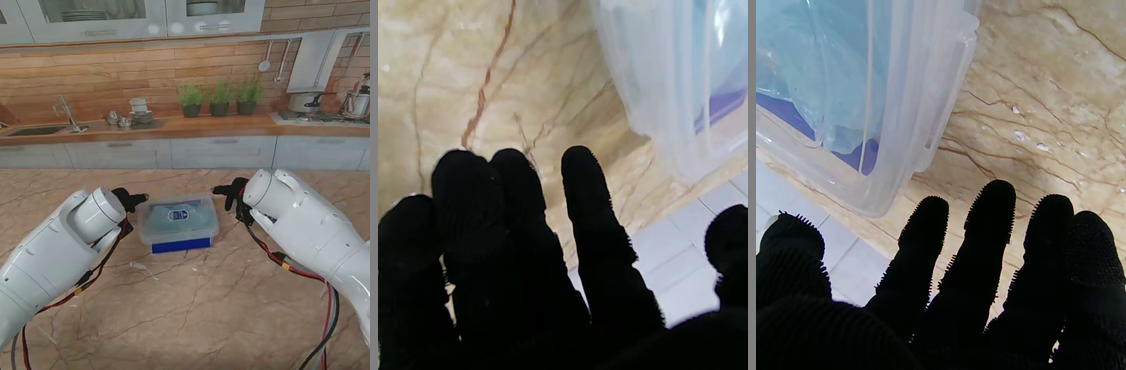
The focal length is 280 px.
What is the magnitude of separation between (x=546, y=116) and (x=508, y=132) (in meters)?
0.026

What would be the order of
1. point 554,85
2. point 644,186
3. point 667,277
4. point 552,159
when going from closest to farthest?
point 554,85 < point 552,159 < point 644,186 < point 667,277

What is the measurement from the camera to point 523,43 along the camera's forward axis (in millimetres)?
147

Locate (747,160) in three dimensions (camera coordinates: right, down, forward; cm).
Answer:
(21.8, -2.8, 33.8)

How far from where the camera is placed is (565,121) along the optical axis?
18.9cm

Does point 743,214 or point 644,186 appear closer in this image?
point 743,214

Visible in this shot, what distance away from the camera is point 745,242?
0.260 feet

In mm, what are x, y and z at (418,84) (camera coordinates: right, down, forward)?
(-72, -50, 137)

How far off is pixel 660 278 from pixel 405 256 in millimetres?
318

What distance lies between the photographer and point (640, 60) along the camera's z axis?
0.581 feet

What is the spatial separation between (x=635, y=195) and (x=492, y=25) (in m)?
0.203

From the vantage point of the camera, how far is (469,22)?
0.130 meters

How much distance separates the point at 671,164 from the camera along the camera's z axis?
10.87 inches

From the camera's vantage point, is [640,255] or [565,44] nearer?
[565,44]

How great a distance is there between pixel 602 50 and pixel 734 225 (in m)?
0.127

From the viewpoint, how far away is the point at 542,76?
163 millimetres

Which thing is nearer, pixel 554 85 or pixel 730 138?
pixel 554 85

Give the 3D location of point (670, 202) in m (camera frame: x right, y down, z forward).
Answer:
(0.124, 0.020, 0.328)

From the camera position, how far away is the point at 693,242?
353 millimetres

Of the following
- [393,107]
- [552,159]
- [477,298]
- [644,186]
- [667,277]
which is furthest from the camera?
[667,277]

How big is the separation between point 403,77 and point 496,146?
0.065 meters

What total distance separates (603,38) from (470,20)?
7.5 cm

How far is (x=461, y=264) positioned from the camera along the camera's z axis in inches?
2.69
